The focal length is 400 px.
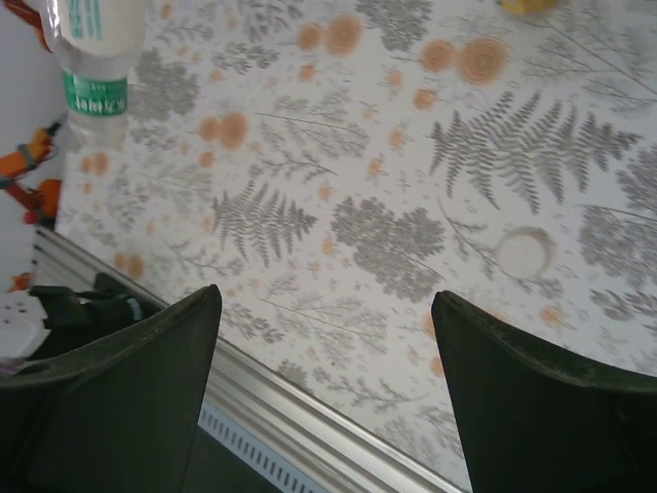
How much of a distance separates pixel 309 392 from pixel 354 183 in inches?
9.39

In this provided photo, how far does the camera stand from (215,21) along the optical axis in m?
0.505

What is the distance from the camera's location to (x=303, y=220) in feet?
1.475

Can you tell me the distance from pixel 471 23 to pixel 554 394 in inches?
14.57

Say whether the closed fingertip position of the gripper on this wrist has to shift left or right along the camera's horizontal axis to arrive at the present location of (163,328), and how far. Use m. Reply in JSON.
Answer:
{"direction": "left", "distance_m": 0.040}

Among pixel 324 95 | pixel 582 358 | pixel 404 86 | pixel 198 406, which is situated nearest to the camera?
pixel 582 358

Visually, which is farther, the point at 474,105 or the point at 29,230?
the point at 29,230

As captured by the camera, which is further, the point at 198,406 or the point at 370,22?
the point at 370,22

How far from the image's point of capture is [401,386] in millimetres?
399

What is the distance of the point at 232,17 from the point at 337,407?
474mm

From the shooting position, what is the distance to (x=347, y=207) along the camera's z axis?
42.2 cm

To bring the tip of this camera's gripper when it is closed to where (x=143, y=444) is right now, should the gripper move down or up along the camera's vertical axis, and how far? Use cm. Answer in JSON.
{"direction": "down", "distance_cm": 2.6}

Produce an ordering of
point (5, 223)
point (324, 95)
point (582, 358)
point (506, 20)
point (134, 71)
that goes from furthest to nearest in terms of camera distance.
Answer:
point (5, 223) > point (134, 71) > point (324, 95) > point (506, 20) > point (582, 358)

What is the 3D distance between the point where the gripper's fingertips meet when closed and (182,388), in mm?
58

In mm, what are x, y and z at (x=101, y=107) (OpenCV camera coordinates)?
(-166, -99, 289)

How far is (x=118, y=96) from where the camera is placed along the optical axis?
292 mm

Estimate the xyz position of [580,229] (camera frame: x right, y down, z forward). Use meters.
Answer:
(0.199, -0.012, 0.319)

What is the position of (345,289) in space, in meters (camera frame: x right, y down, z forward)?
(0.016, 0.047, 0.427)

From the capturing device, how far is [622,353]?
30.8 cm

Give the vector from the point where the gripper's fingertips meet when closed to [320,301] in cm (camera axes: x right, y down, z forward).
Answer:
(-0.9, 4.3, 29.4)

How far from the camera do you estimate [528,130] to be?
335 millimetres

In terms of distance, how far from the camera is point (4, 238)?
71.0 centimetres

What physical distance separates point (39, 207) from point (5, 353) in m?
0.405

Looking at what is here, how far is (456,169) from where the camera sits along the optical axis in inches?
14.38

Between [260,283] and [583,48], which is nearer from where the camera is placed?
[583,48]

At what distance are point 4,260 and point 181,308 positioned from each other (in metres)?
0.814

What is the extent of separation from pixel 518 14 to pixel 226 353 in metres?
0.478
